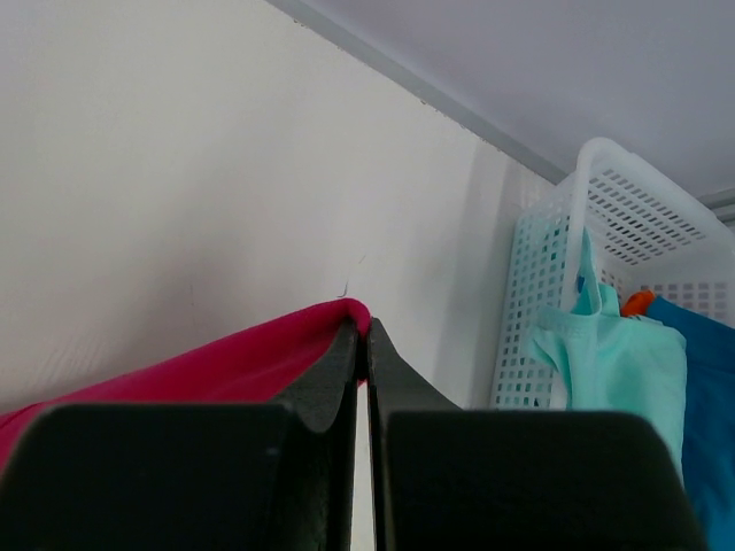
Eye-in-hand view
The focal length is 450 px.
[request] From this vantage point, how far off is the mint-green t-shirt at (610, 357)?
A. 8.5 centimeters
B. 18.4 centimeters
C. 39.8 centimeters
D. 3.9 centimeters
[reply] C.
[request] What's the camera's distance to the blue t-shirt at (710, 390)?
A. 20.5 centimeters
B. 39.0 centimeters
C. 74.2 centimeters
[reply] B.
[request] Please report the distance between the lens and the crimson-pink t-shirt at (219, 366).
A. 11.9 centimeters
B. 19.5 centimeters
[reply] B.
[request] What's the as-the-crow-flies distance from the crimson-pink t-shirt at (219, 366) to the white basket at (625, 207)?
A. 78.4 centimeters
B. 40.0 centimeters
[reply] B.
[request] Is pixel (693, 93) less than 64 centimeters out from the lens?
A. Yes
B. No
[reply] A.
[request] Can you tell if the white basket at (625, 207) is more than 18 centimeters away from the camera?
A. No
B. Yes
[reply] B.
